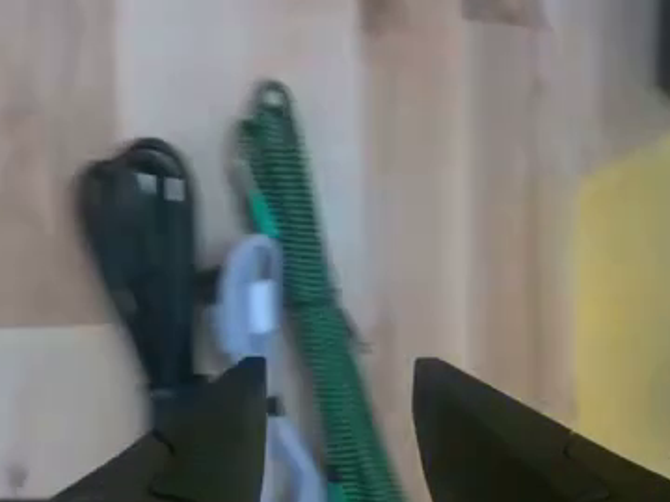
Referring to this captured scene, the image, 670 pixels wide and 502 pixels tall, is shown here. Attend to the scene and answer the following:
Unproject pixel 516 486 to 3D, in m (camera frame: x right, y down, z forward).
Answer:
(0.021, 0.027, 0.071)

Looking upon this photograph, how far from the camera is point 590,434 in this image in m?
0.25

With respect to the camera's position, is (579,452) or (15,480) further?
(15,480)

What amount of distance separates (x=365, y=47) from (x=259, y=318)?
112 mm

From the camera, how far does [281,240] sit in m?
0.20

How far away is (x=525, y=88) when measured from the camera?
0.843 ft

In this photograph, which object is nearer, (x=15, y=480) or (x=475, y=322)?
(x=15, y=480)

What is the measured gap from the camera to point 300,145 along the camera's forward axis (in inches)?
8.02

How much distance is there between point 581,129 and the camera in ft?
0.87

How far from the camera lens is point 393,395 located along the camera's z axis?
23.2 cm

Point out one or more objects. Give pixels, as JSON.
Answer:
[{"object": "white cord", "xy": [259, 309]}, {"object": "green cord", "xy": [317, 326]}, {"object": "black cord", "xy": [144, 242]}]

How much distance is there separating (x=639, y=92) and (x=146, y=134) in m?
0.21

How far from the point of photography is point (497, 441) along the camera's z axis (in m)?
0.07

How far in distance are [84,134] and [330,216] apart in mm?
90

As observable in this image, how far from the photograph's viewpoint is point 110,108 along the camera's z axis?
0.20 metres

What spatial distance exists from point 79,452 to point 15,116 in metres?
0.11

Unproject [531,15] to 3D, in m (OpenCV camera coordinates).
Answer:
(0.080, -0.096, 0.259)

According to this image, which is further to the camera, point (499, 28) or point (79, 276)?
point (499, 28)
